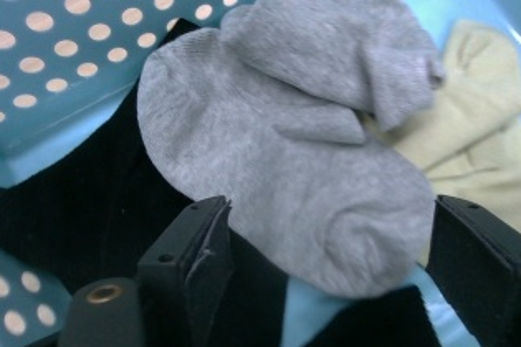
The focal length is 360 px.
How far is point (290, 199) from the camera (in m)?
0.161
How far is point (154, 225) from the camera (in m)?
0.160
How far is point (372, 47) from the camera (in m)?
0.151
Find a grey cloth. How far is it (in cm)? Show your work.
Pixel: (253, 142)
Opposite edges: (147, 60), (412, 263)
Apparent size = sqrt((412 - 147)^2 + (263 - 60)^2) = 334 px
Real size ≈ 14.9 cm
Depth = focal length * real size / apparent size = 360 * 14.9 / 334 = 16.1 cm
